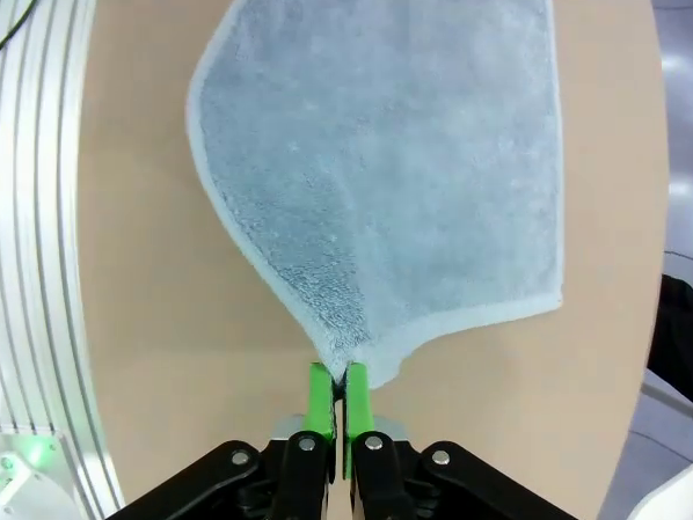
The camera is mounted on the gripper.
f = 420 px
Camera distance of the towel at column 395, row 160? (in cm) Digits only.
Answer:
27
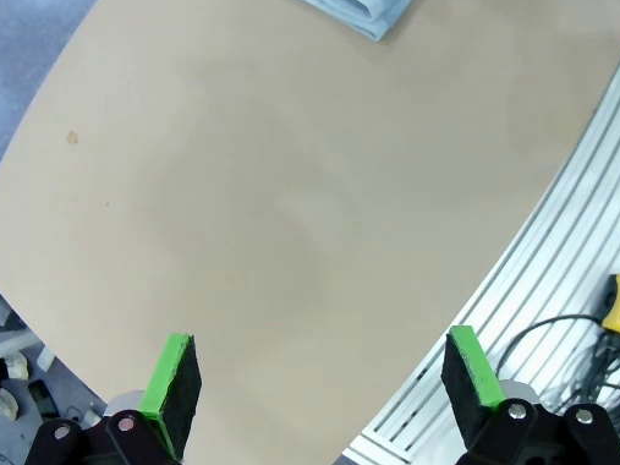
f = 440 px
Camera distance of point column 439, row 422? (in cm) Digits only.
Answer:
60
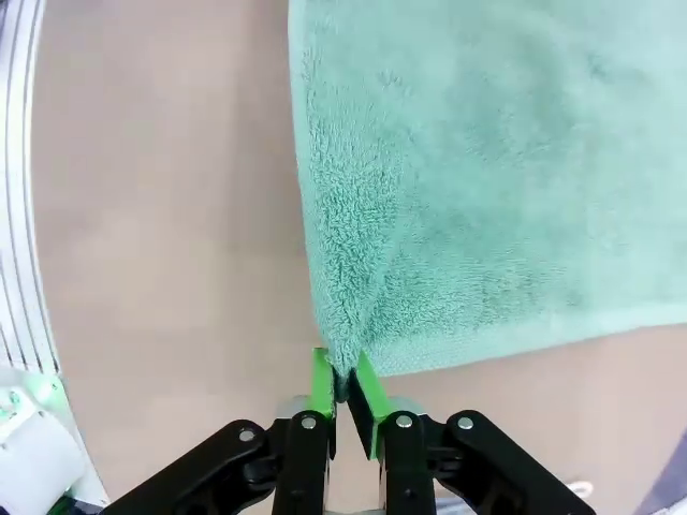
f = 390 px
Camera distance of the green towel at column 483, row 182? (in cm) Digits only.
Answer:
18
